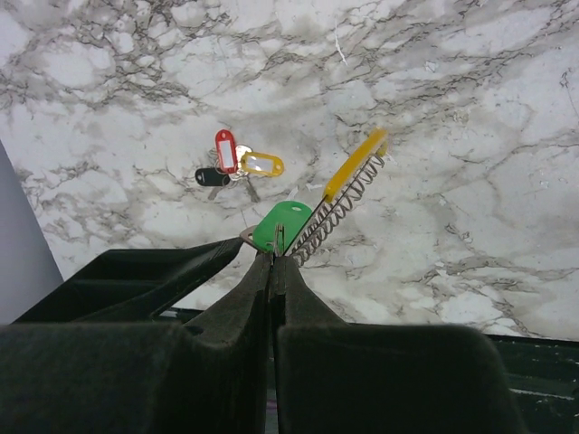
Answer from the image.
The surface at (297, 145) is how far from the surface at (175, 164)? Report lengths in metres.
0.161
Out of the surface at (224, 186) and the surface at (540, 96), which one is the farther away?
surface at (224, 186)
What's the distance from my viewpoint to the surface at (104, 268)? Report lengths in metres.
0.171
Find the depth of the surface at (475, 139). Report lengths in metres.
0.310
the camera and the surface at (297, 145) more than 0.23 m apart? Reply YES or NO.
YES
